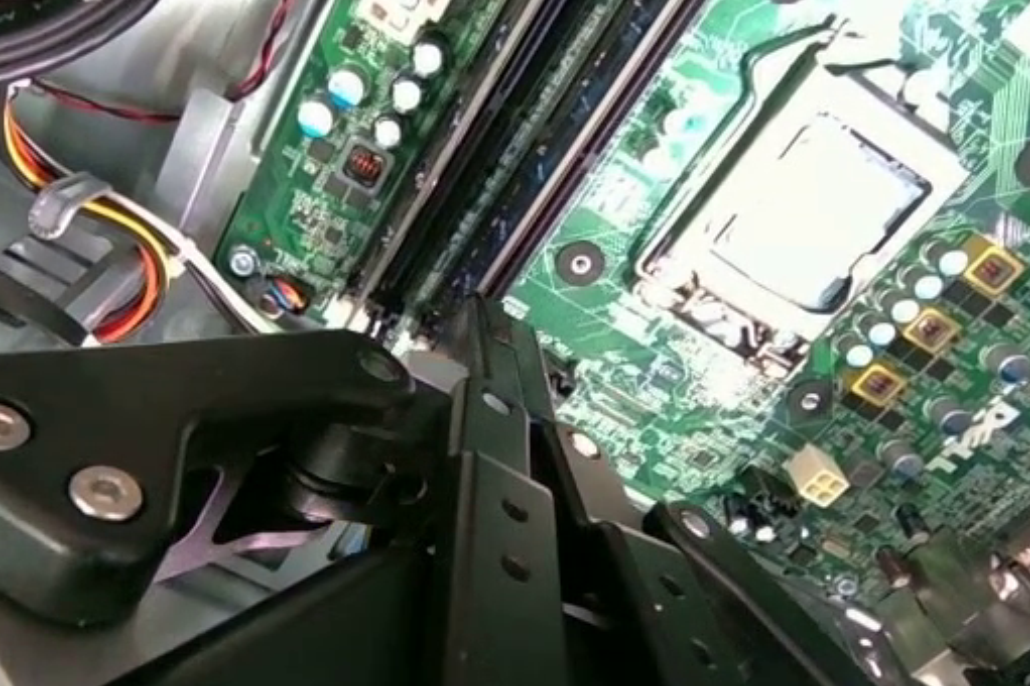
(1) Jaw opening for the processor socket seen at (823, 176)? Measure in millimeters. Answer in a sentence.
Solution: For the processor socket seen at (823, 176), the width is 52 millimeters.
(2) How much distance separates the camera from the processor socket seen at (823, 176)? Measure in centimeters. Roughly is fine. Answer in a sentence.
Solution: The estimated depth of the processor socket seen at (823, 176) from the camera is 18 centimeters.
